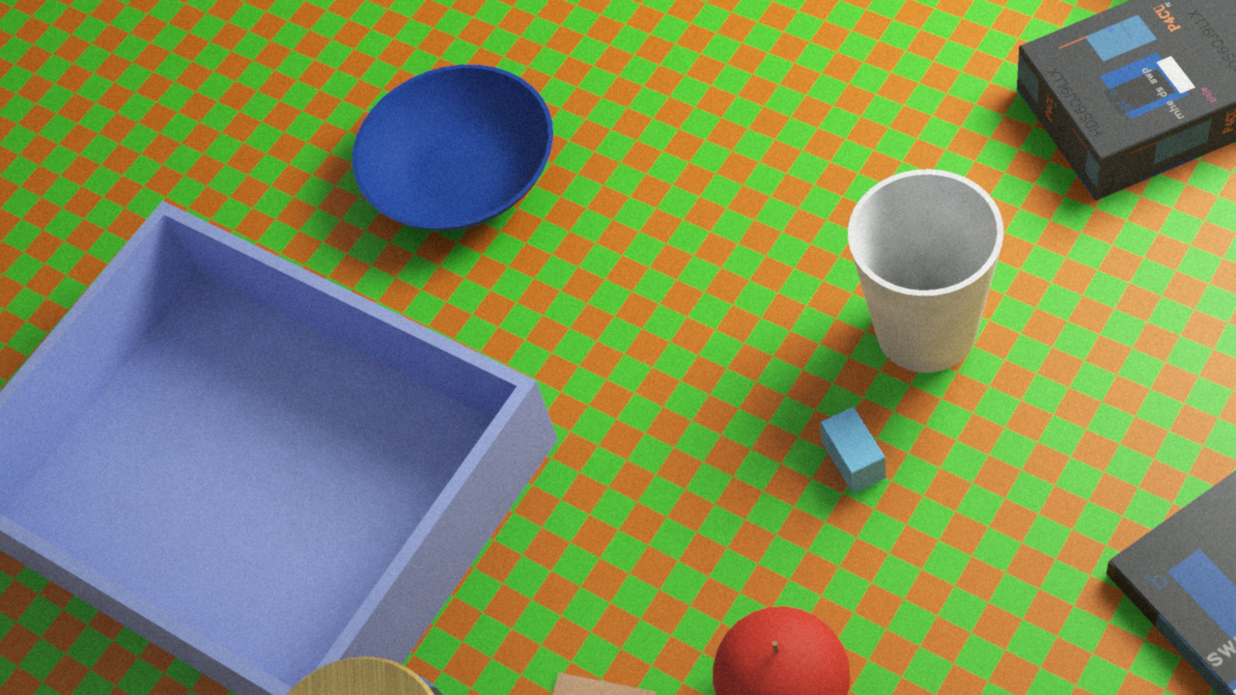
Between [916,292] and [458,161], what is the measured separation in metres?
0.33

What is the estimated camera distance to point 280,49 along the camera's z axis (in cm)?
119.4

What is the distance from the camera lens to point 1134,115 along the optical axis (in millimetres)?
1017

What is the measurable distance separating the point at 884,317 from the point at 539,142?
0.850 feet

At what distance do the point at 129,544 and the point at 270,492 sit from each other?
0.08m

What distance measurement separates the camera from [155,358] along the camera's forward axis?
42.37 inches

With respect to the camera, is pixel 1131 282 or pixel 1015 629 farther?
pixel 1131 282

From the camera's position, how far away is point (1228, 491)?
0.92 m

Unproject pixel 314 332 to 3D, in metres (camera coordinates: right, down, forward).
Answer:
(-0.177, -0.009, 1.069)

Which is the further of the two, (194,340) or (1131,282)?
(194,340)

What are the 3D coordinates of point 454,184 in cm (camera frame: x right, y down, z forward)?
(-9.9, -9.9, 110.9)

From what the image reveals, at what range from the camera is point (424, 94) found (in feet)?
3.70

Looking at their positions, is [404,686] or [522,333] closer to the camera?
[404,686]

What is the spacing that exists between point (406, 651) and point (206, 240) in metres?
0.27

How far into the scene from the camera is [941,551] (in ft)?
3.09

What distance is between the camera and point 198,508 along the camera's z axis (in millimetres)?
1018

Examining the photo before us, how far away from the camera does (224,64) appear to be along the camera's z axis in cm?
119.5
